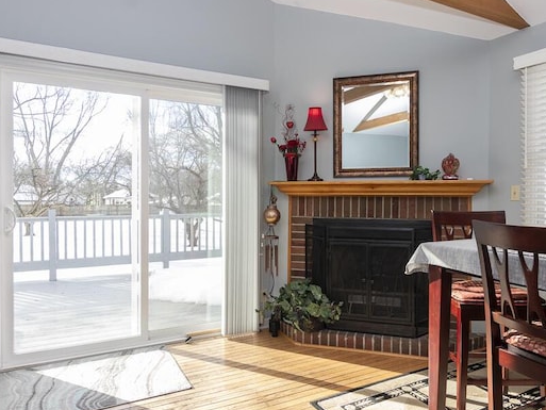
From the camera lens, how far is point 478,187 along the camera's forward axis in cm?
302

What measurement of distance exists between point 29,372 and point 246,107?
8.01ft

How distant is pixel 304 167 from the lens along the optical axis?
3.69 m

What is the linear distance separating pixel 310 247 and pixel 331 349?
85cm

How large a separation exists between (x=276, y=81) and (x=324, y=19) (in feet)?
2.18

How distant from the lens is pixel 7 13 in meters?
2.79

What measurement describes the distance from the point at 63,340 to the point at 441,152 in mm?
3139

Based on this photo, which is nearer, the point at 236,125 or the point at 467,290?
the point at 467,290

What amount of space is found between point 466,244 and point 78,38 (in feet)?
9.23

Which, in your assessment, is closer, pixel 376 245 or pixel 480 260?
pixel 480 260

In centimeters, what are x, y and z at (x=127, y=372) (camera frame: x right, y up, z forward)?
(-93, -108, 275)

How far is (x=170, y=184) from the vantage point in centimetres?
341

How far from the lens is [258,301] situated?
11.8 feet

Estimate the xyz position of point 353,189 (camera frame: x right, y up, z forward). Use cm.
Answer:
(65, 13, 332)

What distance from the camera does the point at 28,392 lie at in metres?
2.49

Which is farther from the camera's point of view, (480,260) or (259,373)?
(259,373)

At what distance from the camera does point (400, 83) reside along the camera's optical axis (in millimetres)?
3359

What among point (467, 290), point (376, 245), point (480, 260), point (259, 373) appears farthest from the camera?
point (376, 245)

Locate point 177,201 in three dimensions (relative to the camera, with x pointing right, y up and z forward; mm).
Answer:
(-768, 26, 3437)

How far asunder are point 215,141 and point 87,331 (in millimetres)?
1754

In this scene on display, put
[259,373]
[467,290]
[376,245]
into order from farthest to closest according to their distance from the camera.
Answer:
[376,245] → [259,373] → [467,290]

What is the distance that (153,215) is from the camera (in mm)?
3356

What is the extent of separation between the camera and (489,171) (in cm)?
312
